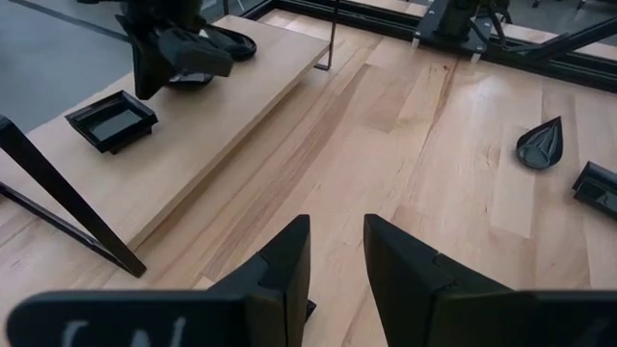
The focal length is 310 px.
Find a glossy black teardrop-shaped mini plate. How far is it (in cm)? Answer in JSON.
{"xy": [541, 143], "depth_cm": 39.1}
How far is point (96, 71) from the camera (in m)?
2.005
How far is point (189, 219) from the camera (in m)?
0.319
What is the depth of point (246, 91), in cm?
39.0
